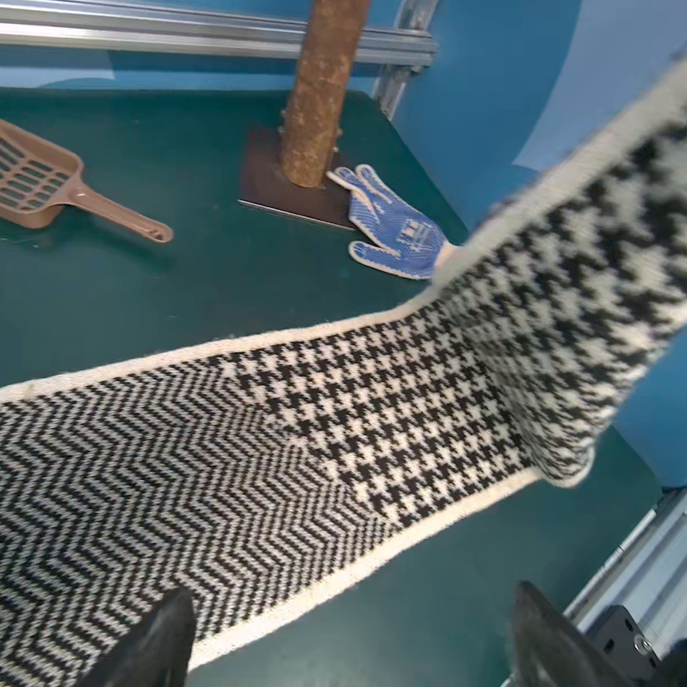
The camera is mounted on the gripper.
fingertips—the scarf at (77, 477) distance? 270 millimeters.
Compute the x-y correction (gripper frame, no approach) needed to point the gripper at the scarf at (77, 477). Left by 199 millimeters, down by 108 millimeters.
